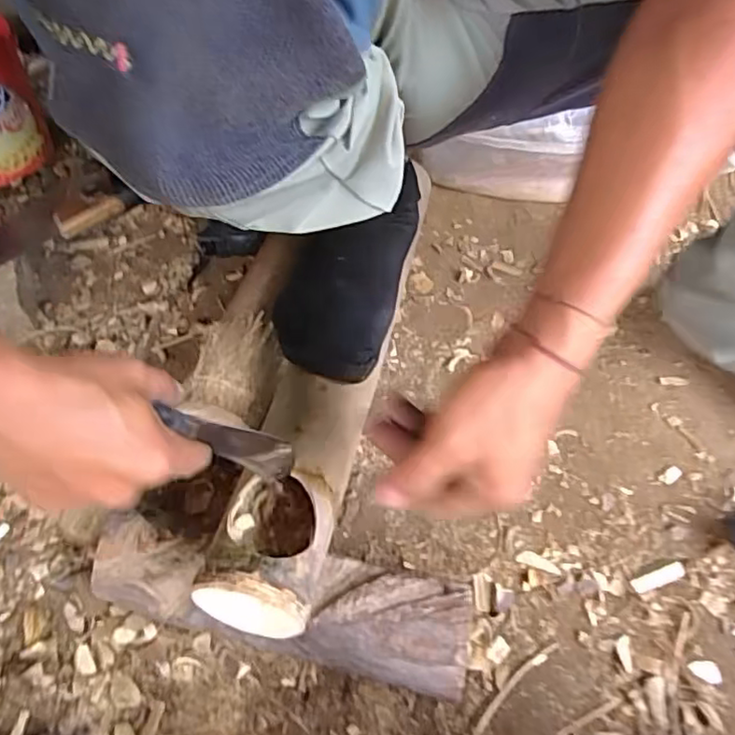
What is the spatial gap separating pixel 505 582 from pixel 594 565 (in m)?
0.071

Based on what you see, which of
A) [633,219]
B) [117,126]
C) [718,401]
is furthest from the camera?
[718,401]

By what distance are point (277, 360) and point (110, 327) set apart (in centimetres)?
20.3

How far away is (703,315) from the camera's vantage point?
550 millimetres

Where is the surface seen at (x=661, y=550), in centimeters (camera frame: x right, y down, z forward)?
(22.8, 14.1, 51.0)

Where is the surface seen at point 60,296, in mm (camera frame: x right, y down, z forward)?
(-330, -77, 656)

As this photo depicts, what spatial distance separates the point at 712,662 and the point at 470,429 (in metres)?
0.296

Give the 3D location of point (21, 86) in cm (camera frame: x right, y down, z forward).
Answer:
(-41.3, -33.5, 70.9)

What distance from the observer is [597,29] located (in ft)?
1.316

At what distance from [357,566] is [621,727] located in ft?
0.660

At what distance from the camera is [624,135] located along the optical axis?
1.036ft

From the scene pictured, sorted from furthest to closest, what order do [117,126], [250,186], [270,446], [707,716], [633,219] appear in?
[707,716]
[270,446]
[633,219]
[250,186]
[117,126]

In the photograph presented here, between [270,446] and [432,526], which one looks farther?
[432,526]

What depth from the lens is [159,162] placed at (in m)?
0.219

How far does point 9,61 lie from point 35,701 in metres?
0.656

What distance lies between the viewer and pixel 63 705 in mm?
446

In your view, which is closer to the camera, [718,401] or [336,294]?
[336,294]

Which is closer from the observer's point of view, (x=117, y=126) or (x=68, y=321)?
(x=117, y=126)

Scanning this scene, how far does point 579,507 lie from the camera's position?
20.74 inches

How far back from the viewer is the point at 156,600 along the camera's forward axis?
17.85 inches

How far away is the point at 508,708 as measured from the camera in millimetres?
450

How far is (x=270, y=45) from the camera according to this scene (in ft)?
0.660

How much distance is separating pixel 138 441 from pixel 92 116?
16.0cm
